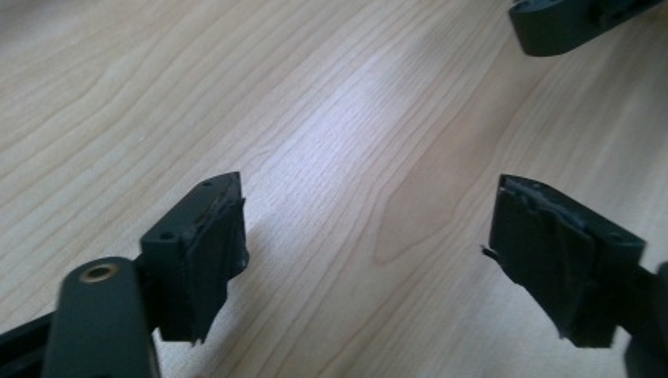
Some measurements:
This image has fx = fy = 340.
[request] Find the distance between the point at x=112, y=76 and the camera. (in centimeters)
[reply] 13.9 centimetres
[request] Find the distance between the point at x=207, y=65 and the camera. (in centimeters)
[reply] 14.5 centimetres
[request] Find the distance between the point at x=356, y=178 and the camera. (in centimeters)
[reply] 13.2 centimetres
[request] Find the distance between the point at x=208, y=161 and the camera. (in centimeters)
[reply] 12.9 centimetres
